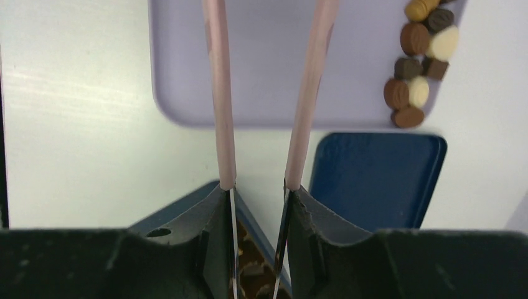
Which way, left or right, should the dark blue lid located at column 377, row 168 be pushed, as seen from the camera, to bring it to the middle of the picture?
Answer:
Left.
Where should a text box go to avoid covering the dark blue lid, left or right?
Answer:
Left.
